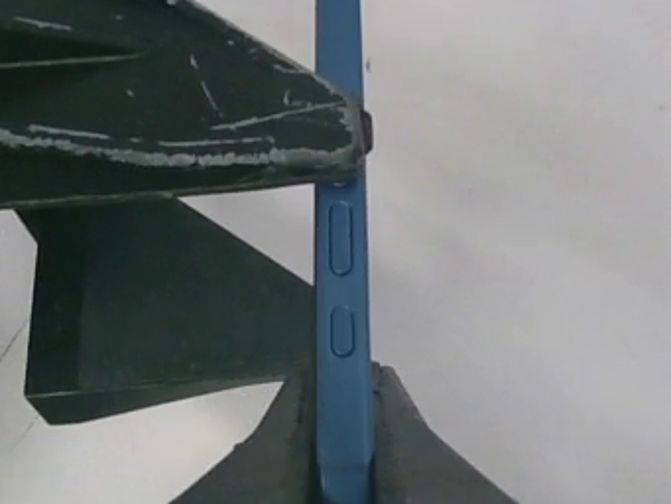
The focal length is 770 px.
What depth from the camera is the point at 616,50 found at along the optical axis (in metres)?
0.33

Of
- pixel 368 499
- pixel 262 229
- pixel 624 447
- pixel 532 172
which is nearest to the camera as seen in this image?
pixel 368 499

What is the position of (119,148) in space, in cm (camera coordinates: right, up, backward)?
(-3.1, 1.4, -11.0)

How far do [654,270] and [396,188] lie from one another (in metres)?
0.11

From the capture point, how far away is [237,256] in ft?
0.61

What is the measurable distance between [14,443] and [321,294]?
0.31m

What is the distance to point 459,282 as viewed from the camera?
31.7 centimetres

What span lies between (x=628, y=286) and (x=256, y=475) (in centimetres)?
23.5

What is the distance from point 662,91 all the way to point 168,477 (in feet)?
0.87

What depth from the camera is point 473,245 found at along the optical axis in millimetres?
321

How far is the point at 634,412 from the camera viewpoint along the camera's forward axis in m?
0.27

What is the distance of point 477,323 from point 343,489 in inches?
8.44

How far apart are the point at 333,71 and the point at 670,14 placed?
25.8cm

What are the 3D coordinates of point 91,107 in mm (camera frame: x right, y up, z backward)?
(-36, 21, -116)

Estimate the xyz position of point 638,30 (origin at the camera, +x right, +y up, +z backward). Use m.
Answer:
(0.130, 0.095, -0.332)

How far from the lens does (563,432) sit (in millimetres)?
280

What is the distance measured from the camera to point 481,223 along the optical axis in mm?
323

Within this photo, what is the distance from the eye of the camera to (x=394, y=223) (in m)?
0.34

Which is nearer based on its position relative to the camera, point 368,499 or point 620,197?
point 368,499

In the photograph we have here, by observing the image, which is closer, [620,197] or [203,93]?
[203,93]

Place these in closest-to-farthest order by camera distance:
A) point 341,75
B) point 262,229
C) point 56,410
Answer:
point 341,75 < point 56,410 < point 262,229

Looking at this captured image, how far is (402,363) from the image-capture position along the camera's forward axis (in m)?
0.31

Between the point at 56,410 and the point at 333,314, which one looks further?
the point at 56,410
